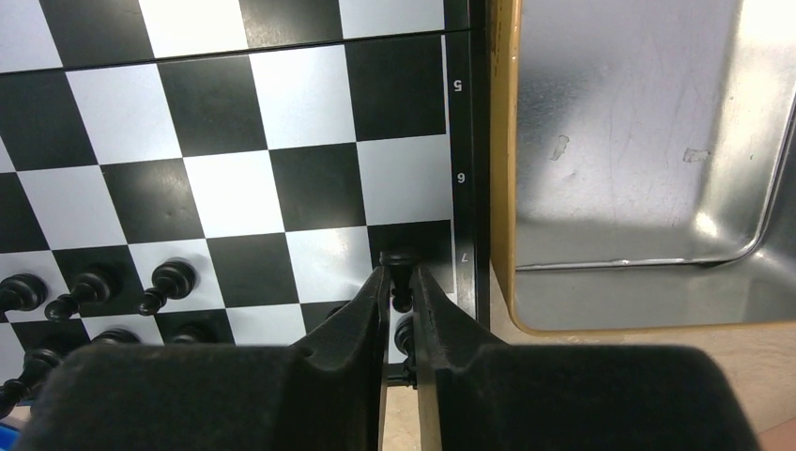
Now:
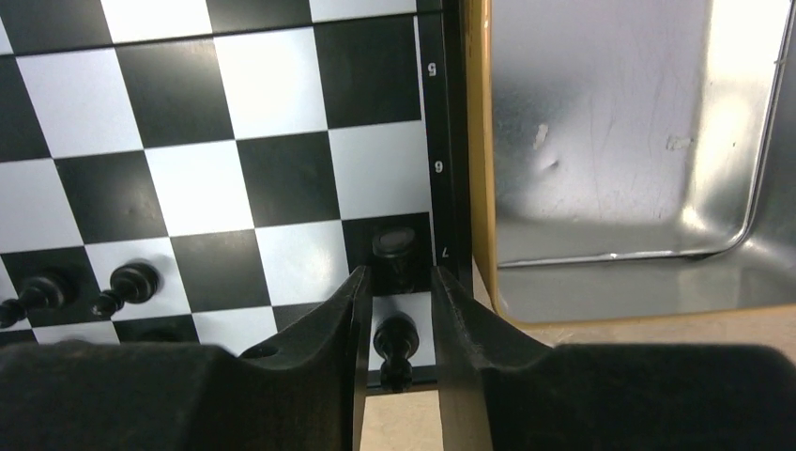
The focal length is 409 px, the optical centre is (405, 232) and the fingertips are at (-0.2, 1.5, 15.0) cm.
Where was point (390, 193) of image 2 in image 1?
[414, 201]
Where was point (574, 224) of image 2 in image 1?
[589, 230]
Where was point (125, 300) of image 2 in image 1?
[167, 296]
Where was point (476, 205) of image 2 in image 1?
[496, 211]
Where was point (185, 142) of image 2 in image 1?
[221, 151]
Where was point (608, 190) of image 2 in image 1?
[624, 199]
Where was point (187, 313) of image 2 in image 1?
[221, 308]
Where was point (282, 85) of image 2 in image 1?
[313, 99]
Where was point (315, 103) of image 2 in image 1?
[345, 117]
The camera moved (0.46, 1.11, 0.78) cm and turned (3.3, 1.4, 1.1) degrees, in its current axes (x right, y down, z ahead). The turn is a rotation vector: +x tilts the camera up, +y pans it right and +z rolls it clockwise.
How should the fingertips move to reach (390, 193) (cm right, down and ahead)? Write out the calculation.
Match in image 1: (414, 201)
Lens distortion: small
With the camera's turn undone = (414, 201) rotated by (-3.3, -1.4, -1.1) degrees = (404, 225)
Disparity in y = 225 − 193 = 32 px
Pixels from centre = 225 − 232 = -7 px
Depth = (focal length × move down − pixels from centre × move ahead) ÷ disparity = (409 × 1.11 − (-7) × 0.78) ÷ 32 = (453.99 − (-5.46)) ÷ 32 = 459.45 ÷ 32 = 14.4 cm
Right of the camera = (x − centre x) × depth ÷ focal length = (390 − 405) × 14.4 ÷ 409 = -0.5 cm
Down from the camera = (y − centre y) × depth ÷ focal length = (193 − 232) × 14.4 ÷ 409 = -1.4 cm
From the fingertips = (right, down, depth) − fingertips = (-0.5, -1.4, 14.4) − (-0.2, 1.5, 15.0) = (-0.3, -2.9, -0.6) cm
If I closed now, would that point be between the fingertips? no
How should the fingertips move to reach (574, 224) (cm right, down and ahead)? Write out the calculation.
Match in image 1: (589, 230)
Lens distortion: small
With the camera's turn undone = (589, 230) rotated by (-3.3, -1.4, -1.1) degrees = (577, 250)
Disparity in y = 250 − 224 = 26 px
Pixels from centre = 250 − 232 = 18 px
Depth = (focal length × move down − pixels from centre × move ahead) ÷ disparity = (409 × 1.11 − 18 × 0.78) ÷ 26 = (453.99 − 14.04) ÷ 26 = 439.95 ÷ 26 = 16.9 cm
Right of the camera = (x − centre x) × depth ÷ focal length = (574 − 405) × 16.9 ÷ 409 = 7.0 cm
Down from the camera = (y − centre y) × depth ÷ focal length = (224 − 232) × 16.9 ÷ 409 = -0.3 cm
From the fingertips = (right, down, depth) − fingertips = (7.0, -0.3, 16.9) − (-0.2, 1.5, 15.0) = (7.2, -1.8, 1.9) cm
If I closed now, would that point be between the fingertips? no
